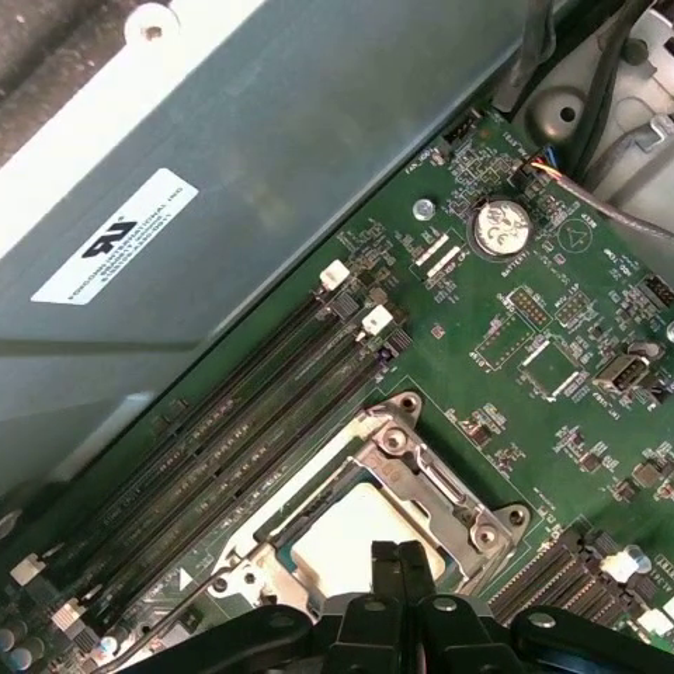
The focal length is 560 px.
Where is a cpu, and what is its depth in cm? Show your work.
Position in the image: (344, 531)
Edges: (325, 598), (407, 520)
Apparent size = sqrt((407 - 325)^2 + (598 - 520)^2) = 113 px
True size: about 3.9 cm
Depth = focal length * true size / apparent size = 560 * 3.9 / 113 = 19.3 cm
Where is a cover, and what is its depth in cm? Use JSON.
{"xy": [402, 450], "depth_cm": 19.2}
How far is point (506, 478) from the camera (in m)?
0.20
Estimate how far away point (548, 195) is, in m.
0.20
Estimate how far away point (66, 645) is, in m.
0.20
